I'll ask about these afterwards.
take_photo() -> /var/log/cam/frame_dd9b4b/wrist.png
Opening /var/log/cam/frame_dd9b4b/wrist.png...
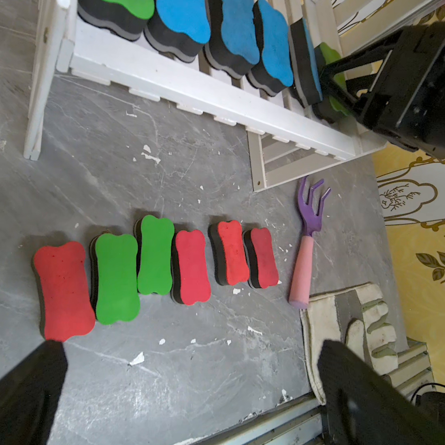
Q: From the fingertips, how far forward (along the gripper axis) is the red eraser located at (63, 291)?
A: 0.100 meters ahead.
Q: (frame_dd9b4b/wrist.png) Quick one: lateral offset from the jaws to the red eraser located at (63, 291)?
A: Looks like 0.099 meters to the left.
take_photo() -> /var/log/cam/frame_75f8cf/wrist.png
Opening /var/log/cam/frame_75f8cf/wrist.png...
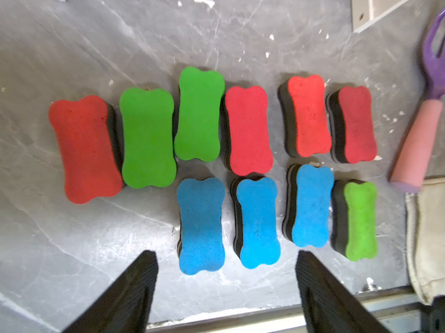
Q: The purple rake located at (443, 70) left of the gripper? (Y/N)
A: N
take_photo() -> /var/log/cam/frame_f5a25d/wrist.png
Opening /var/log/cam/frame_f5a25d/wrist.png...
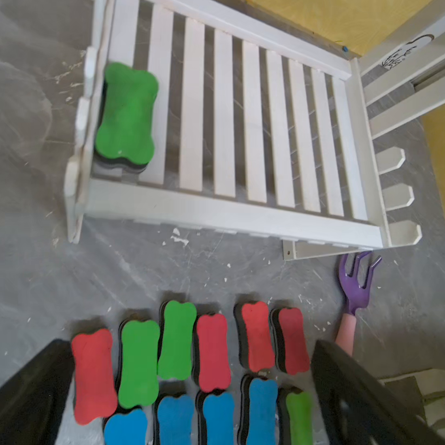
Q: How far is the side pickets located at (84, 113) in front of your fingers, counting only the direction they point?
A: Looks like 0.096 meters.
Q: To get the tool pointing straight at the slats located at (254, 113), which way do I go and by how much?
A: Move the gripper 0.063 meters to the right and 0.042 meters up.
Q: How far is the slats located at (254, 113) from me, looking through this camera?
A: Approximately 0.258 meters.
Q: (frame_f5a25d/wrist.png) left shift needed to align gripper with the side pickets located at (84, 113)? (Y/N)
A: Y
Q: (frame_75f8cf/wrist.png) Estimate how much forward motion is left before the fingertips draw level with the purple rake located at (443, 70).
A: Around 0.189 meters to go.
